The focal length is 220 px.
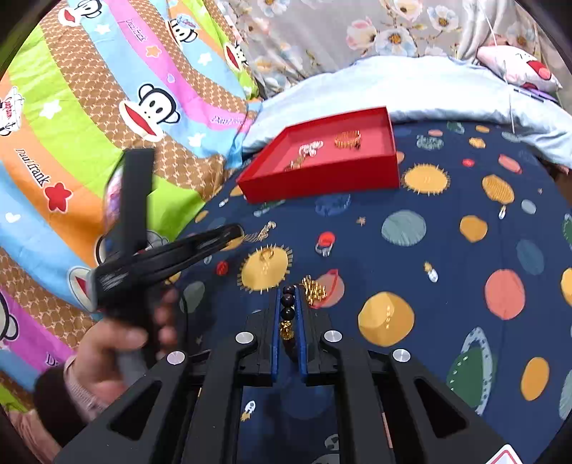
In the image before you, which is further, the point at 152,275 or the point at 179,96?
the point at 179,96

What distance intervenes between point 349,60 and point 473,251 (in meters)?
1.200

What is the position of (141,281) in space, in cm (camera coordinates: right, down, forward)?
(-9.2, 2.6, 11.7)

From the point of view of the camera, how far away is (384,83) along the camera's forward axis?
1.823 feet

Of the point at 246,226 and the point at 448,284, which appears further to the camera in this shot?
the point at 246,226

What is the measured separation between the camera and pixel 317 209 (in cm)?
28.5

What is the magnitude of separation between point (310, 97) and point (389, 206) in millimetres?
662

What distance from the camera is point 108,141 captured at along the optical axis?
36.7 cm

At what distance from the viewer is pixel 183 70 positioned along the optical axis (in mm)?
573

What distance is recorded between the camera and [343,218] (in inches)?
10.10

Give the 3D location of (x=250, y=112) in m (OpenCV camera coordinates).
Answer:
(-0.134, -0.470, 0.710)

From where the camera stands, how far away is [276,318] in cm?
8.8

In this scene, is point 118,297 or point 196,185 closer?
point 118,297

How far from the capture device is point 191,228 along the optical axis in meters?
0.406

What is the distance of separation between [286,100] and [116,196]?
89.3 centimetres

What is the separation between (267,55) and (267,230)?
1.181 m

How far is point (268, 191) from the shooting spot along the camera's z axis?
1.083ft
